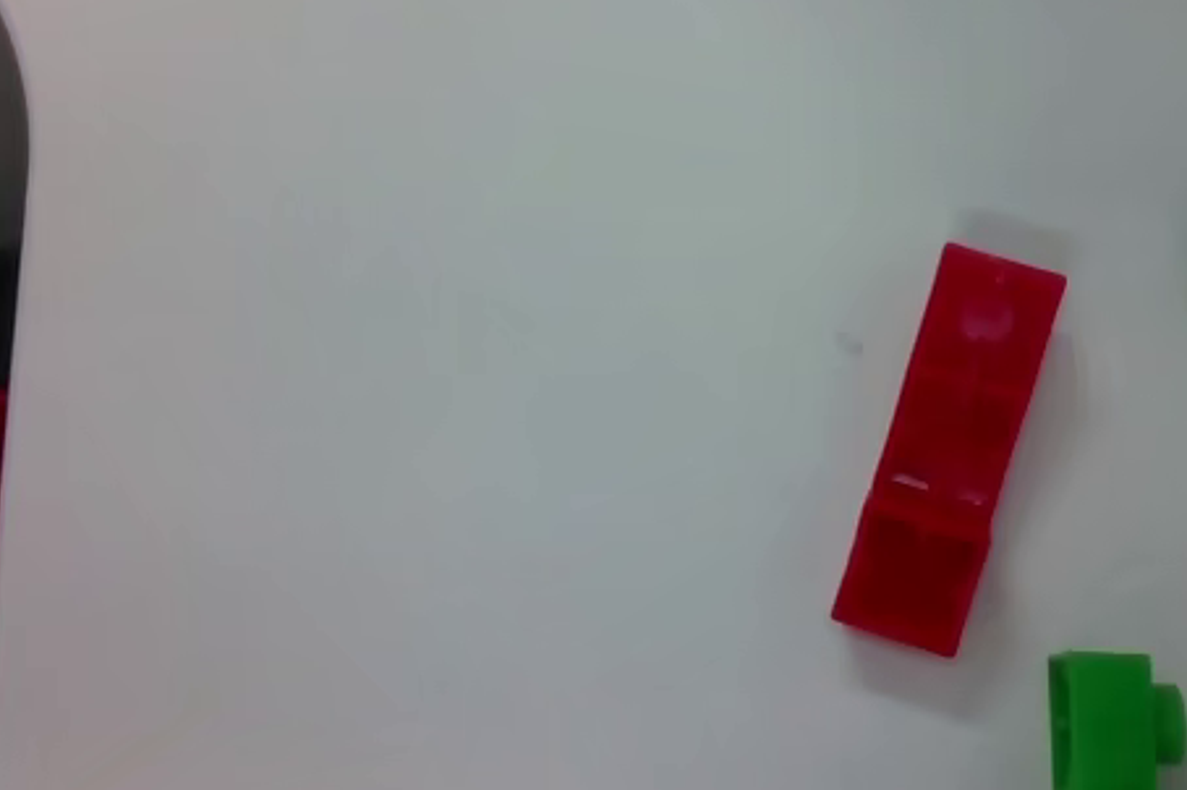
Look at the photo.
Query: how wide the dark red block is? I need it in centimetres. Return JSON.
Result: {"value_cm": 1.5}
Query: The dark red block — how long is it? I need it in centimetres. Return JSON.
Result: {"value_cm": 4.9}
